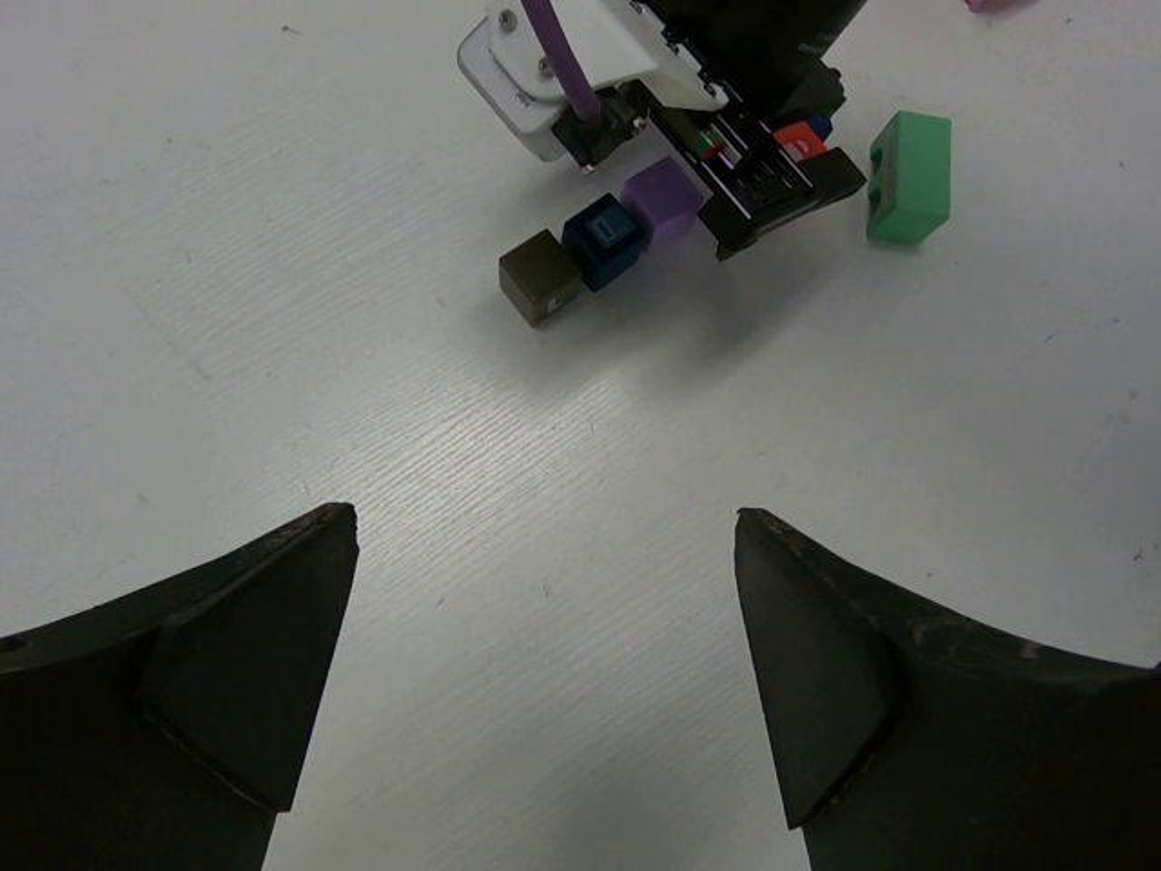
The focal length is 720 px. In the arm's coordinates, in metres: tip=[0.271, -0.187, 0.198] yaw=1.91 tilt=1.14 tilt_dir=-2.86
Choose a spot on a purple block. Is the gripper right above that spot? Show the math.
Purple block: at (663, 198)
Spot straight below the gripper: (511, 580)
Offset right in the image ≈ 0.068 m
Offset up in the image ≈ 0.180 m
Image right, in the arm's axes = (cos(yaw), sin(yaw)) = (cos(1.91), sin(1.91)) = (-0.333, 0.943)
Image up, in the arm's axes = (-sin(yaw), cos(yaw)) = (-0.943, -0.333)
Move = offset right * image right + offset up * image up = 0.068 * (-0.333, 0.943) + 0.180 * (-0.943, -0.333) = (-0.192, 0.004) m
Target = tip + move = (0.271, -0.187) + (-0.192, 0.004) = (0.079, -0.183) m
Length of the move = sqrt((-0.192)^2 + 0.004^2) = 0.192 m
Lined up (within 0.02 m)? 0.192 >= 0.02, so no
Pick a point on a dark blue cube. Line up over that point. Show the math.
Dark blue cube: at (603, 236)
Spot straight below the gripper: (511, 580)
Offset right in the image ≈ 0.038 m
Offset up in the image ≈ 0.158 m
Image right, in the arm's axes = (cos(yaw), sin(yaw)) = (cos(1.91), sin(1.91)) = (-0.333, 0.943)
Image up, in the arm's axes = (-sin(yaw), cos(yaw)) = (-0.943, -0.333)
Move = offset right * image right + offset up * image up = 0.038 * (-0.333, 0.943) + 0.158 * (-0.943, -0.333) = (-0.162, -0.017) m
Target = tip + move = (0.271, -0.187) + (-0.162, -0.017) = (0.109, -0.204) m
Length of the move = sqrt((-0.162)^2 + (-0.017)^2) = 0.163 m
Lined up before the move (within 0.02 m)? 0.163 >= 0.02, so no
